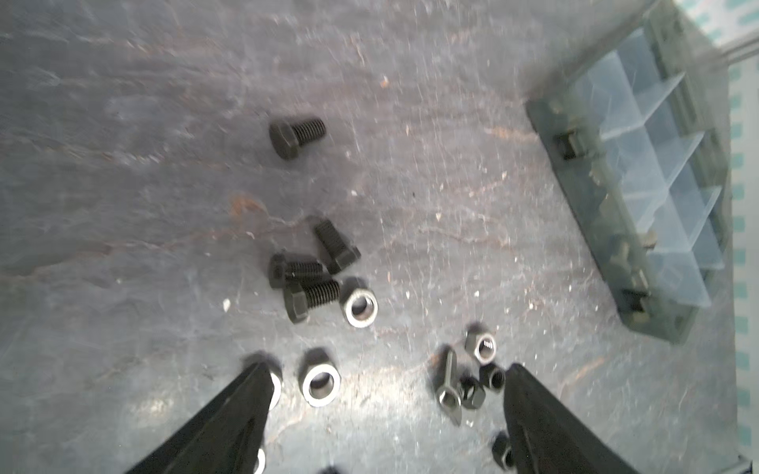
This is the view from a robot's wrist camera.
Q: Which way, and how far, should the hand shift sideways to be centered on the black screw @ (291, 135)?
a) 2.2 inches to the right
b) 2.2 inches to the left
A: b
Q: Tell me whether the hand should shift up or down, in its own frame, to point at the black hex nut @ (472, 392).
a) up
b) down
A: b
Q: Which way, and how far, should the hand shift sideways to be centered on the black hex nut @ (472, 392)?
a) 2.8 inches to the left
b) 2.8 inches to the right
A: b
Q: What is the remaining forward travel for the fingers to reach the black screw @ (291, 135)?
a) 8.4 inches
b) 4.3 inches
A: b
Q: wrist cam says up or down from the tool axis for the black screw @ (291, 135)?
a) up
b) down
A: a
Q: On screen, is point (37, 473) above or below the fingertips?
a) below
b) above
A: a
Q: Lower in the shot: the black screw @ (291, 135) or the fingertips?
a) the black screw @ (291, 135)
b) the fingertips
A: b
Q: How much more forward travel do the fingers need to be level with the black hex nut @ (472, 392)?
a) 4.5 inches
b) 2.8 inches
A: b
